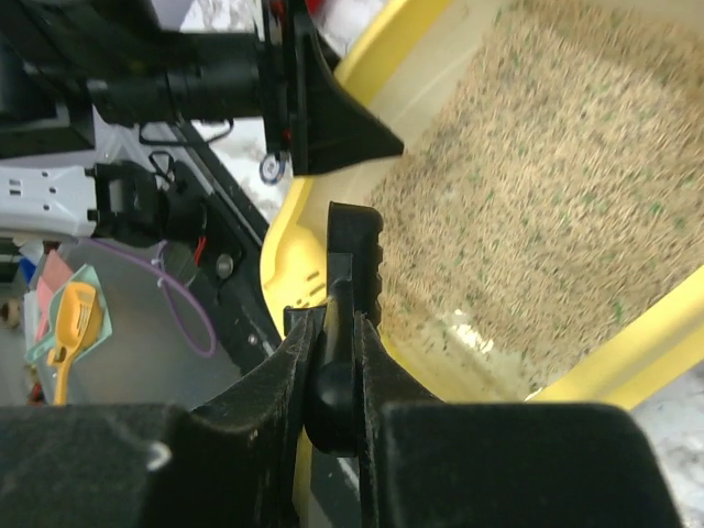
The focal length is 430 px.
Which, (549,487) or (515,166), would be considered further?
(515,166)

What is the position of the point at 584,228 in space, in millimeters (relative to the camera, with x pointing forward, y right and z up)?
(308, 165, 27)

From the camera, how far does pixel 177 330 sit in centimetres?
59.4

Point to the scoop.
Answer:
[354,253]

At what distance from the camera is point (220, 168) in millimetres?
568

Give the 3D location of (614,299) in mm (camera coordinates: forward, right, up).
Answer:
(305, 185, -24)

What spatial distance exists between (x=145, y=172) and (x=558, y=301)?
0.44 metres

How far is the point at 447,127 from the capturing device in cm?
38.1

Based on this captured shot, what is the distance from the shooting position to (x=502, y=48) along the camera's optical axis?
340 mm

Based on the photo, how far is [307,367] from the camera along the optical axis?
0.337 feet

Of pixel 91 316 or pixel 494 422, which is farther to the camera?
pixel 91 316

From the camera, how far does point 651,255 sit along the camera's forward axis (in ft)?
0.95

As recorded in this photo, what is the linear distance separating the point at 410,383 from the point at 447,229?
1.007 ft

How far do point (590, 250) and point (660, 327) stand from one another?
0.454 feet

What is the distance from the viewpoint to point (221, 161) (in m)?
0.57

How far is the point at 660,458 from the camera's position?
0.30 metres

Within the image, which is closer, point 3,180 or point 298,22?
point 298,22
